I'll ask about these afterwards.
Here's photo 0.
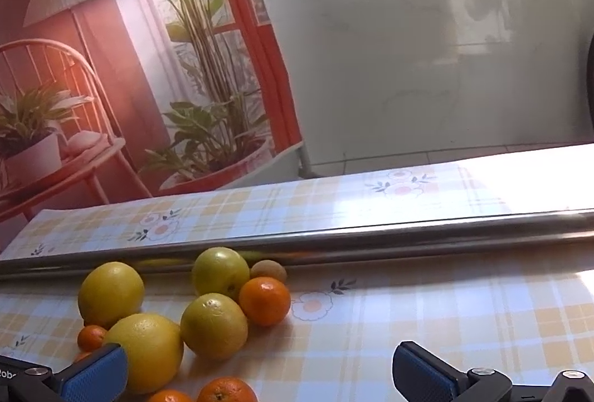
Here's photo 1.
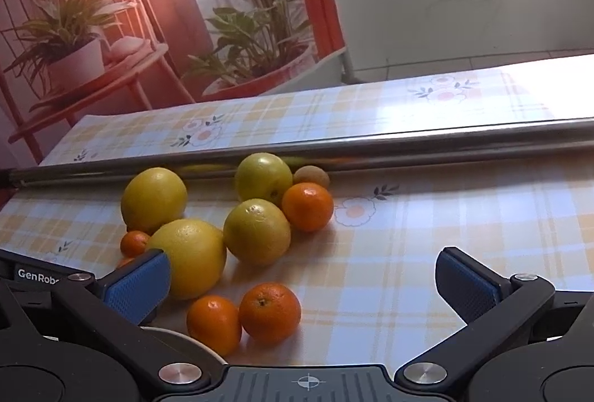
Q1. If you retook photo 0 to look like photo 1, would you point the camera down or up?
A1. down

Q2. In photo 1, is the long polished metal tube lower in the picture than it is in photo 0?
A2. no

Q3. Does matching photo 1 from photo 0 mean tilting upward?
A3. no

